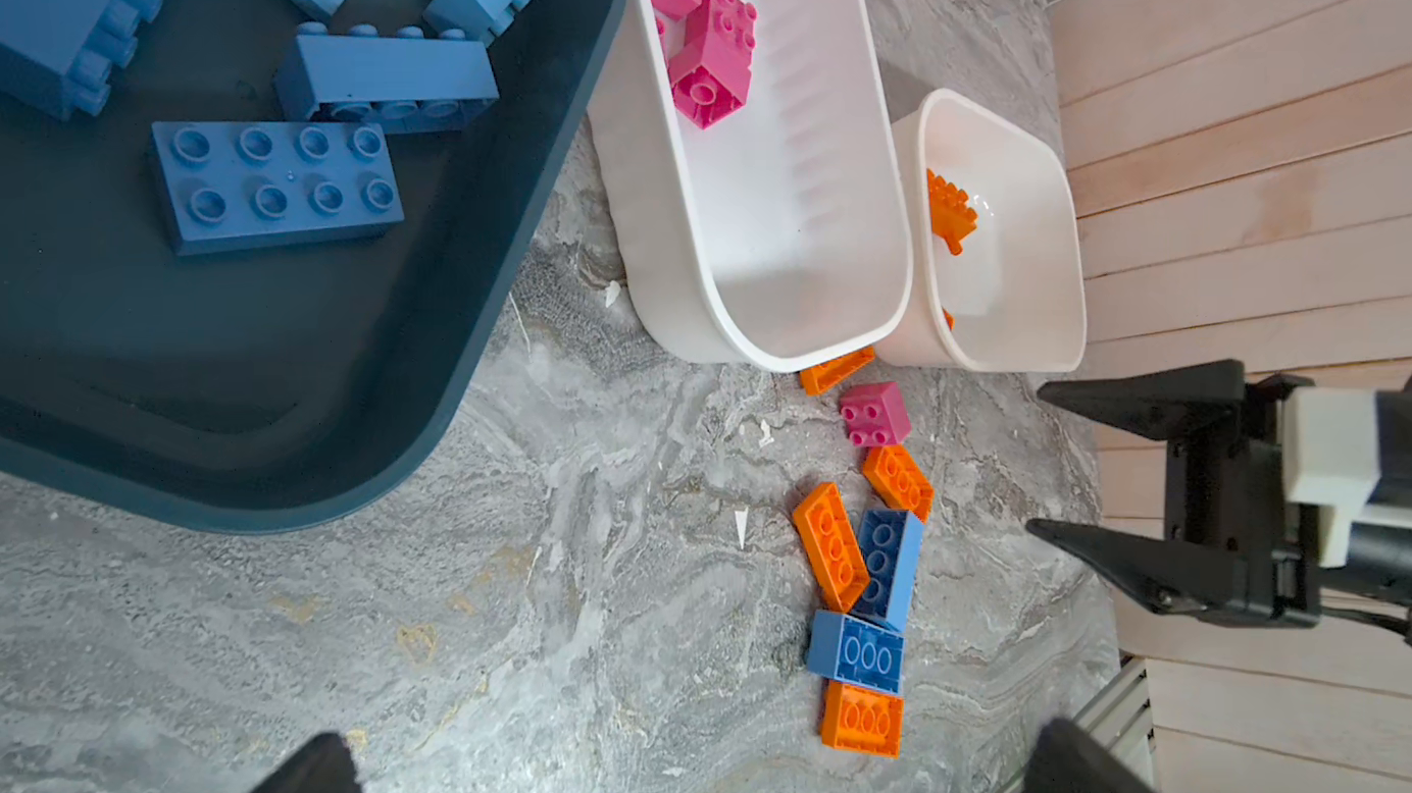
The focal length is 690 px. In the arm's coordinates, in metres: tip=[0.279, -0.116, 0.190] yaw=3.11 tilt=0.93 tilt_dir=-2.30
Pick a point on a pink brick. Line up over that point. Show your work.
Pink brick: pixel (720, 29)
Where the gripper would land: (325, 628)
Gap right in the image ≈ 0.149 m
Gap up in the image ≈ 0.259 m
Image right, in the arm's axes = (cos(yaw), sin(yaw)) = (cos(3.11), sin(3.11)) = (-1.000, 0.032)
Image up, in the arm's axes = (-sin(yaw), cos(yaw)) = (-0.032, -1.000)
Move = gap right * image right + gap up * image up = 0.149 * (-1.000, 0.032) + 0.259 * (-0.032, -1.000) = (-0.157, -0.254) m
New position = tip + move = (0.279, -0.116) + (-0.157, -0.254) = (0.122, -0.370) m
Length of the move = sqrt((-0.157)^2 + (-0.254)^2) = 0.299 m
Lined up before the move (within 0.02 m)? 0.299 >= 0.02, so no
